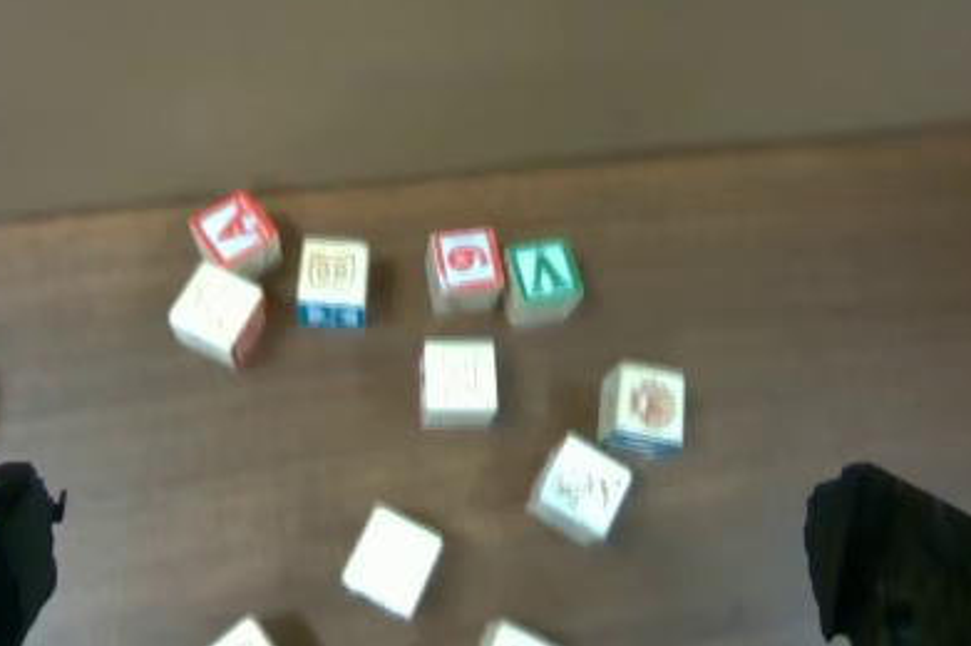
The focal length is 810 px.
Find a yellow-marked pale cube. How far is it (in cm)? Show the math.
Pixel: (584, 480)
Opposite edges: (545, 470), (618, 513)
Apparent span = √((618 - 545)² + (513 - 470)²) = 85 px
Real span ≈ 3.4 cm
Depth = focal length · real span / apparent span = 810 · 3.4 / 85 = 32.4 cm
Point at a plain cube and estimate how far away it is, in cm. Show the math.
Pixel: (386, 570)
Opposite edges: (372, 603), (413, 521)
Apparent span = √((413 - 372)² + (603 - 521)²) = 92 px
Real span ≈ 3.3 cm
Depth = focal length · real span / apparent span = 810 · 3.3 / 92 = 29.1 cm
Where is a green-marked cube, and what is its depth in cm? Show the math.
Pixel: (540, 264)
Opposite edges: (542, 242), (546, 321)
Apparent span = √((546 - 542)² + (321 - 242)²) = 79 px
Real span ≈ 3.8 cm
Depth = focal length · real span / apparent span = 810 · 3.8 / 79 = 39.0 cm
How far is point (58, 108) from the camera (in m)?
0.328
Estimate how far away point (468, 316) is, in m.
0.388
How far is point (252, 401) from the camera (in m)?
0.359
